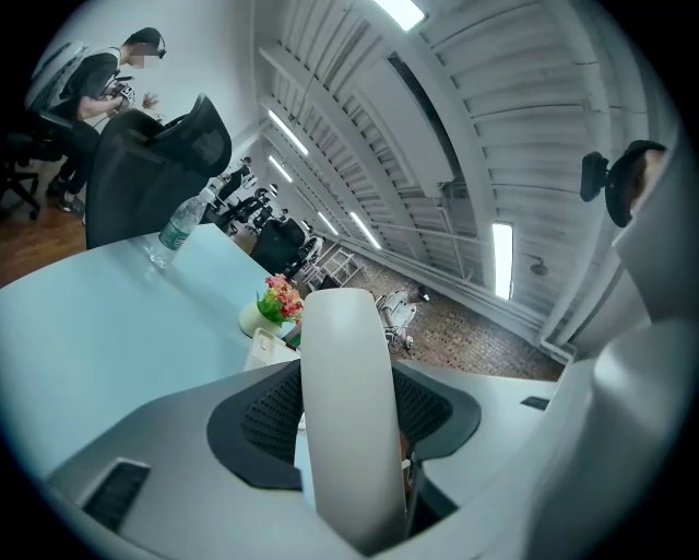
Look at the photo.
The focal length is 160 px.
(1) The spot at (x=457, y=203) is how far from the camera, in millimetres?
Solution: 2192
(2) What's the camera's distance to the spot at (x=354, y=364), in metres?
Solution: 0.093
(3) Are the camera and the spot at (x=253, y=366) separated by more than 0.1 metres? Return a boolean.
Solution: True
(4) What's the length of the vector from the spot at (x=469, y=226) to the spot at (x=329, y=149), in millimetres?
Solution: 3472
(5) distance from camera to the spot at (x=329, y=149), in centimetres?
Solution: 334.5
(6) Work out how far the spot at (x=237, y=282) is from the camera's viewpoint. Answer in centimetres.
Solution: 57.6
